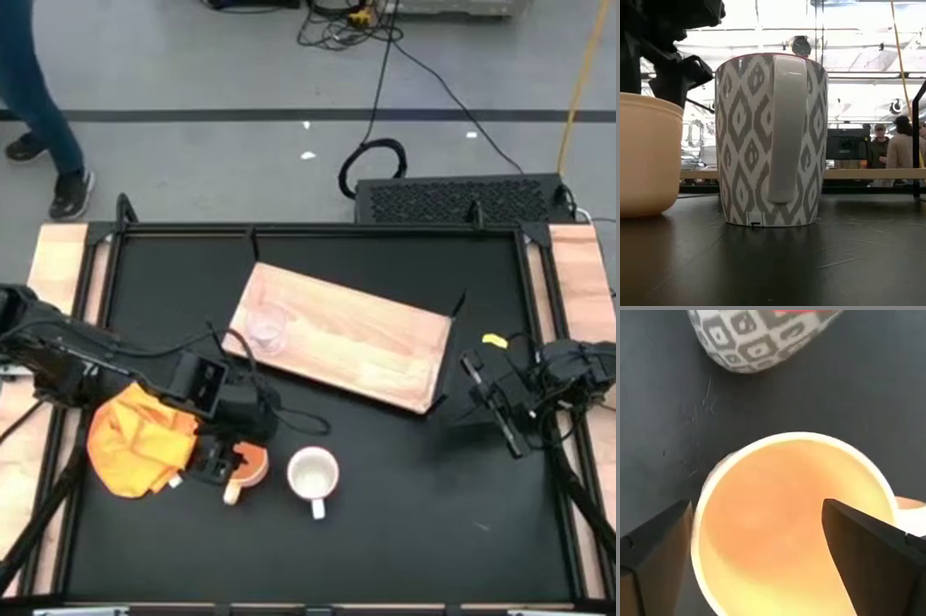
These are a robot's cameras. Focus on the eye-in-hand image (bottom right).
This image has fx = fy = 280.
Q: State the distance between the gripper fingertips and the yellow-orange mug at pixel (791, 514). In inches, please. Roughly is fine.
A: Around 3 inches.
